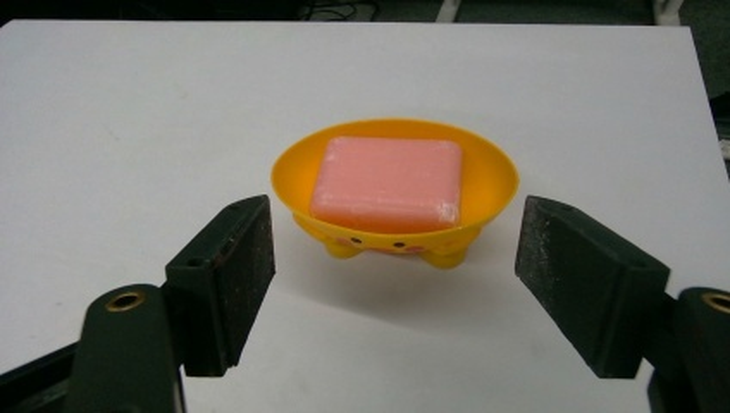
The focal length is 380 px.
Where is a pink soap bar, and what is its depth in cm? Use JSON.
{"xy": [388, 179], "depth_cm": 18.9}
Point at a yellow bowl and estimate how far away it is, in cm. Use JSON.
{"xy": [489, 178], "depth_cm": 19.6}
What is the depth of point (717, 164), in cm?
22.9
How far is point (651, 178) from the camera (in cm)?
23.0
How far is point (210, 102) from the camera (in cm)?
33.9
